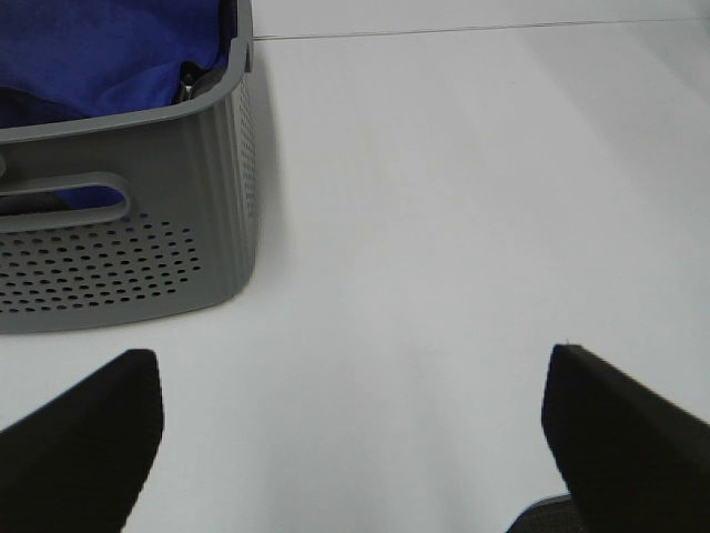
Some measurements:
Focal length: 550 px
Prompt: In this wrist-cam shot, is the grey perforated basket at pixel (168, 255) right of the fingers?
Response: no

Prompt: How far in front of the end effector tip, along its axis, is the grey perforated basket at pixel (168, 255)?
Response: Around 23.0cm to go.

